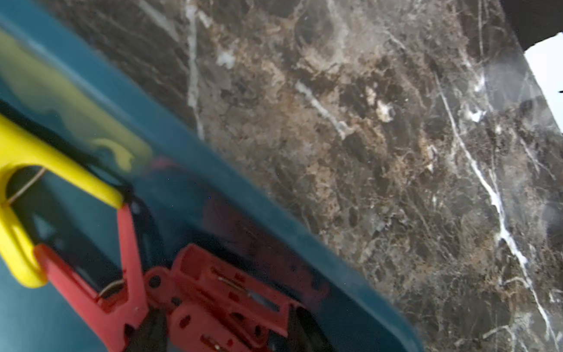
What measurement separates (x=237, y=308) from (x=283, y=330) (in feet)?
0.06

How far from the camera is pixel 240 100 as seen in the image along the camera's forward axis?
0.13 m

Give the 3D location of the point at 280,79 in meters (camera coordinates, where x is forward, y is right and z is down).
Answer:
(0.145, -0.001, -0.045)

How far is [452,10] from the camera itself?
23.8 centimetres

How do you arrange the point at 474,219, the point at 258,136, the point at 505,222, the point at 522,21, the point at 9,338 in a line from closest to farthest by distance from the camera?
the point at 9,338, the point at 258,136, the point at 474,219, the point at 505,222, the point at 522,21

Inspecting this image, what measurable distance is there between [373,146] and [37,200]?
0.563 feet

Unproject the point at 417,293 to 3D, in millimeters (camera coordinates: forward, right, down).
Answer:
(218, 85, 71)

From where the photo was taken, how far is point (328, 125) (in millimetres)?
166

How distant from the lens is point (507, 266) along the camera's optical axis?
0.976ft

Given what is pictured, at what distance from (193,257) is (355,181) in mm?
106

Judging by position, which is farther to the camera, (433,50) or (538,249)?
(538,249)

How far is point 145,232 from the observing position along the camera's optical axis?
103 millimetres

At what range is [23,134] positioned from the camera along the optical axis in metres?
0.07

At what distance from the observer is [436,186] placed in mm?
229

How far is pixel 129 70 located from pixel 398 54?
16.9 centimetres

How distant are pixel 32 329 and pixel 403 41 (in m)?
0.24

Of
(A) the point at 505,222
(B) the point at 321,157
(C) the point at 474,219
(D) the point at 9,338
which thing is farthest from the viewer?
(A) the point at 505,222

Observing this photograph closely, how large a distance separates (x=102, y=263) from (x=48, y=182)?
3.2 cm

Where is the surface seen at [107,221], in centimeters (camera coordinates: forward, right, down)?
(9.5, -6.2, 1.6)

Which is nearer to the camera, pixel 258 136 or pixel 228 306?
pixel 228 306

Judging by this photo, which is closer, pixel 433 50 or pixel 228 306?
pixel 228 306

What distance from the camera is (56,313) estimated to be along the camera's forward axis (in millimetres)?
87

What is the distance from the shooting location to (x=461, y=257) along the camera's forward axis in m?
0.25
